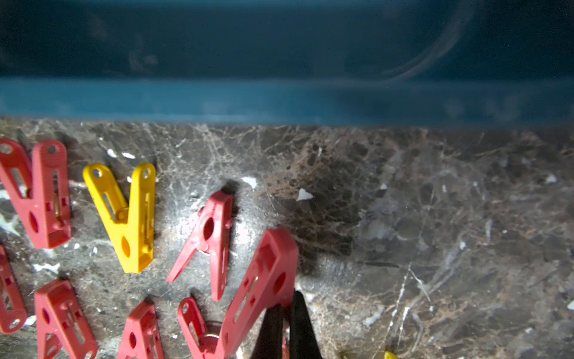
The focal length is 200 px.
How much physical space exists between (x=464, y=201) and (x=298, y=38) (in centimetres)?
10.4

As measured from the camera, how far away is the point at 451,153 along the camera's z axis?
0.093 meters

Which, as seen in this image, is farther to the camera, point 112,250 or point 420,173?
point 112,250

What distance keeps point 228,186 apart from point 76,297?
129mm

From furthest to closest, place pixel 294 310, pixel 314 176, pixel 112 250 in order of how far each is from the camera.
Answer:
1. pixel 112 250
2. pixel 314 176
3. pixel 294 310

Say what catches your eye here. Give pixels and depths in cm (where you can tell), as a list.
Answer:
- box wall [280, 99]
- tilted red clothespin [260, 280]: 7.8 cm

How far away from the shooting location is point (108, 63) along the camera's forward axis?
9.1cm

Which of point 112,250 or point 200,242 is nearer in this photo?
point 200,242

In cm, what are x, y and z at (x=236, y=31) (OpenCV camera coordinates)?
(-2.0, -6.0, 8.5)

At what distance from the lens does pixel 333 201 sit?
4.03 inches

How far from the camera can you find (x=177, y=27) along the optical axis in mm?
87

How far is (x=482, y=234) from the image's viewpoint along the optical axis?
0.328 feet

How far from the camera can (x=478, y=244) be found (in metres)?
0.101

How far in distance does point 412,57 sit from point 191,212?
0.404 ft

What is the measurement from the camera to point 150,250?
0.369 feet

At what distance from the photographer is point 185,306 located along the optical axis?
11.9 centimetres

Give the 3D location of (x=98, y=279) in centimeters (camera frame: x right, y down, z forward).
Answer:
(-11.7, 5.6, 12.7)

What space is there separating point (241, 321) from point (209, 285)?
0.044 m
